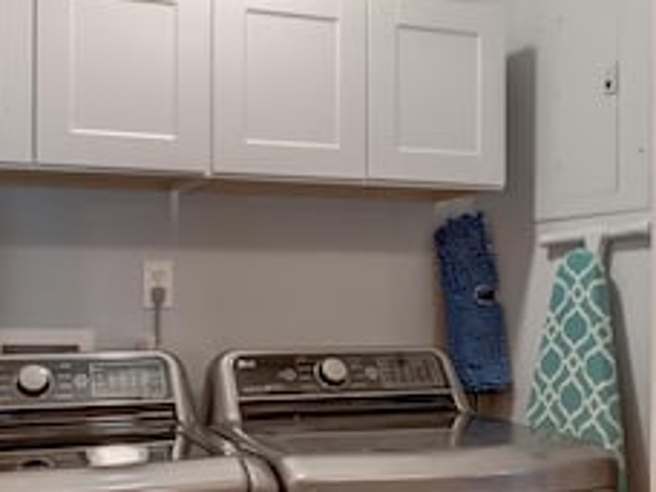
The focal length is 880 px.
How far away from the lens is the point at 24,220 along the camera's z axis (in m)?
2.13

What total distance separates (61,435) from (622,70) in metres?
1.50

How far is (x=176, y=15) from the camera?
2.02 meters

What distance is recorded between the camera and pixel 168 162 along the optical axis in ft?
6.53

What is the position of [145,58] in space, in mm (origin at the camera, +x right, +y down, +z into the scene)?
(-420, -419, 1988)

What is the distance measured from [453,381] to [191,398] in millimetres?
700

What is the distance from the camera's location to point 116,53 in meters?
1.96

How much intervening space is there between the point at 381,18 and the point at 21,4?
2.83 ft

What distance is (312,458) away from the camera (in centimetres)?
160

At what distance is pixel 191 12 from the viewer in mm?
2030

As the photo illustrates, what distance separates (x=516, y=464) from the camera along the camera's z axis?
1696mm

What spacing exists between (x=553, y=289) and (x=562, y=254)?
125mm

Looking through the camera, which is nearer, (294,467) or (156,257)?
(294,467)

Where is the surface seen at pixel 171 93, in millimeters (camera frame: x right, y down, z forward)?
(-364, -344, 2005)

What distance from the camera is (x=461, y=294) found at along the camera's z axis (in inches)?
97.1

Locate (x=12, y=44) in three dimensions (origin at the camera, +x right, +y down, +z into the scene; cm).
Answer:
(-68, -43, 185)

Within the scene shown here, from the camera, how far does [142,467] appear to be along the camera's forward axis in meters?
1.48

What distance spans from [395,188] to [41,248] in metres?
0.91

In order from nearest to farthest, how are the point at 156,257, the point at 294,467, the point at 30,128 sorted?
1. the point at 294,467
2. the point at 30,128
3. the point at 156,257

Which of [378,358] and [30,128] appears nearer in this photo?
[30,128]

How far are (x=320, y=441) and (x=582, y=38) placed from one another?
118 centimetres

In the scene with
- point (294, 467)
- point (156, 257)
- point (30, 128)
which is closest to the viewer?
point (294, 467)
